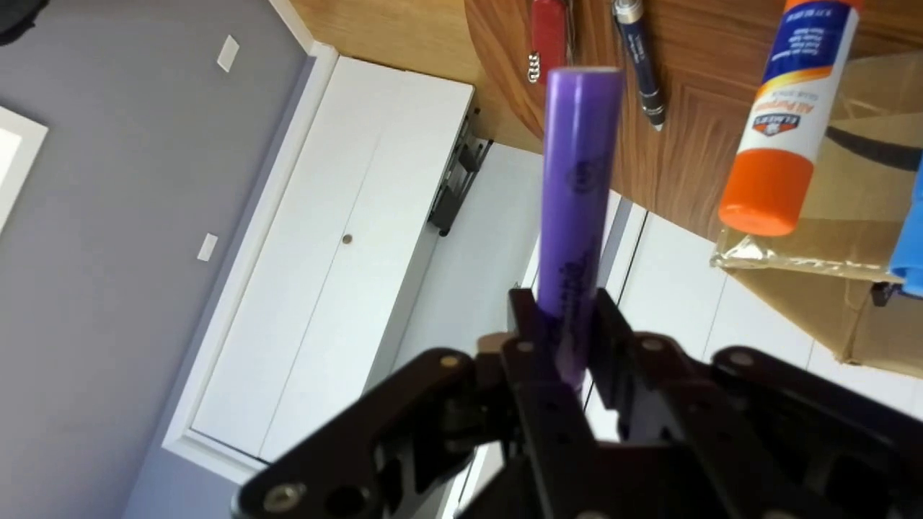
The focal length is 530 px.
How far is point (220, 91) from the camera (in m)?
2.072
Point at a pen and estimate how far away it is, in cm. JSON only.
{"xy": [639, 65], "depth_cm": 29.1}
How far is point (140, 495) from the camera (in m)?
2.233
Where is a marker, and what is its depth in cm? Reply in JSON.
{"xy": [580, 158], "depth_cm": 12.3}
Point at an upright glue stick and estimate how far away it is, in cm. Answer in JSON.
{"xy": [786, 130], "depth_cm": 19.3}
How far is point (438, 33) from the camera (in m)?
2.144
